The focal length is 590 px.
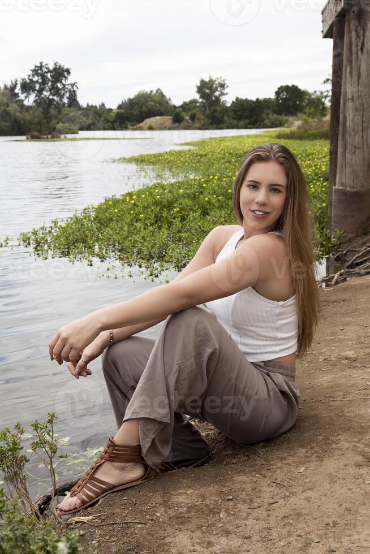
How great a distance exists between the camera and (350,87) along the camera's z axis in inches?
241

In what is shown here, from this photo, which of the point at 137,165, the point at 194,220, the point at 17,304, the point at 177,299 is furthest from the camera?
the point at 137,165

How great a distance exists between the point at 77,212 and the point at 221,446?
9333mm

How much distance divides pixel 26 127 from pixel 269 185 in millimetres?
66968

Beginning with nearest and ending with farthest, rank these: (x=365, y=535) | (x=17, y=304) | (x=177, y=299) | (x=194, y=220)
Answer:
(x=365, y=535) → (x=177, y=299) → (x=17, y=304) → (x=194, y=220)

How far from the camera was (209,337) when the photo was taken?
2240 millimetres

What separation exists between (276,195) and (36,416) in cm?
206

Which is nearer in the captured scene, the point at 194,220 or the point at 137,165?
the point at 194,220

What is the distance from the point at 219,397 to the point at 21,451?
139 cm

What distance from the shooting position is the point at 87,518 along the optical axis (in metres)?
2.12

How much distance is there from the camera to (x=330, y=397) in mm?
2936

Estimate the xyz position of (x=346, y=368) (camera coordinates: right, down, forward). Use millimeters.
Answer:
(912, 519, 3354)

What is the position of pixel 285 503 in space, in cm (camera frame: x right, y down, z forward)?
(35, 79, 206)

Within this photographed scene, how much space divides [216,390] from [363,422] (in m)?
0.72

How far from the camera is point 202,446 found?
266cm

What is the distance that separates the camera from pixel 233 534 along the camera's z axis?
193cm

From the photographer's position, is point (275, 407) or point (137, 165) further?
point (137, 165)

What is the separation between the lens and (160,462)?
2.34m

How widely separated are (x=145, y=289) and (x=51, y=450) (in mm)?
3949

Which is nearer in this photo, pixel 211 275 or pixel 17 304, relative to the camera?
pixel 211 275

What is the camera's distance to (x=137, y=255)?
7.42 m

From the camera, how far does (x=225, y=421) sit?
2451 mm

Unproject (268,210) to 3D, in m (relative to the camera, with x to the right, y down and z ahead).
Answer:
(0.35, -0.28, 2.50)
